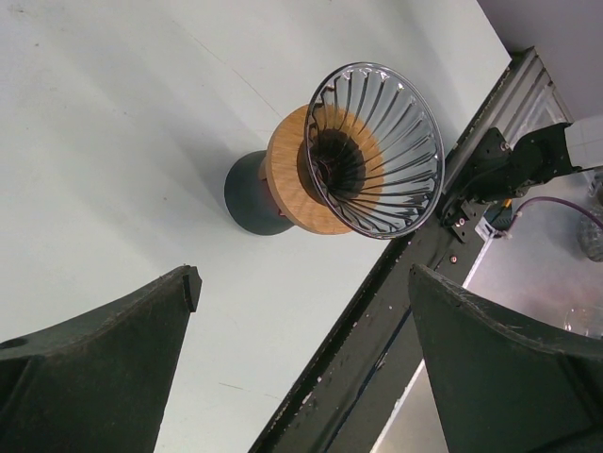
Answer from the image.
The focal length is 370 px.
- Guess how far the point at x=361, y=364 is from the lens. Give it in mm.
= 451
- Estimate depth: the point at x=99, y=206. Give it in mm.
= 328
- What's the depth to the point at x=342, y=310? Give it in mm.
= 445
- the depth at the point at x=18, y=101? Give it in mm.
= 303
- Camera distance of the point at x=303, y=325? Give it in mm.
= 419
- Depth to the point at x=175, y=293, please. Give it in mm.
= 129
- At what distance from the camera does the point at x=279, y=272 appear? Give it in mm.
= 408
